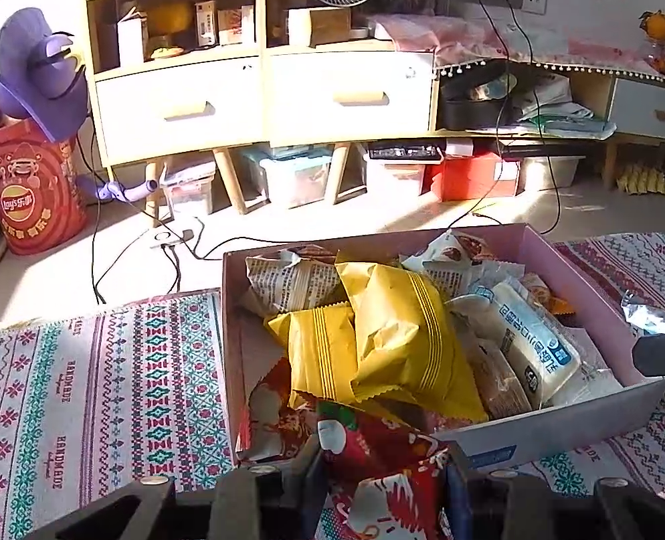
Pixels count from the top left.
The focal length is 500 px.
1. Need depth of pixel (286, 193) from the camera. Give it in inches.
~48.4 in.
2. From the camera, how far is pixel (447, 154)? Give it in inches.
~48.3 in.
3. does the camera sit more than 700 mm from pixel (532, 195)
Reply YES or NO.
YES.
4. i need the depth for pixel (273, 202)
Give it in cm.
~125.1 cm.
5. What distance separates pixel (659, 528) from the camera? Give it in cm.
~6.7 cm.
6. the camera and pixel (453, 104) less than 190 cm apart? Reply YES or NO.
YES.
